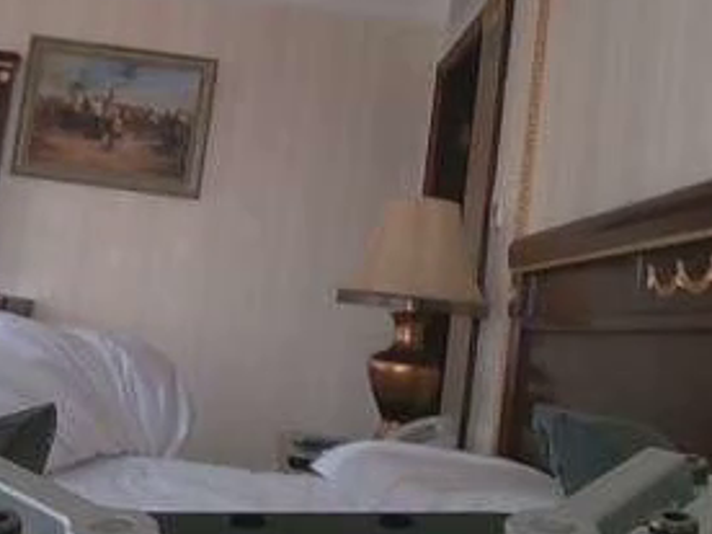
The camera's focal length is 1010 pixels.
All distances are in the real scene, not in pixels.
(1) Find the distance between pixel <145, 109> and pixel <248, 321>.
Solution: 0.98 m
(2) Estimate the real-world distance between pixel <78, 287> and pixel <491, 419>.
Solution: 2.02 m
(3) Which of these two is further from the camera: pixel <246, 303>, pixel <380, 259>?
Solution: pixel <246, 303>
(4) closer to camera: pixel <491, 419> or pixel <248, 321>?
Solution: pixel <491, 419>
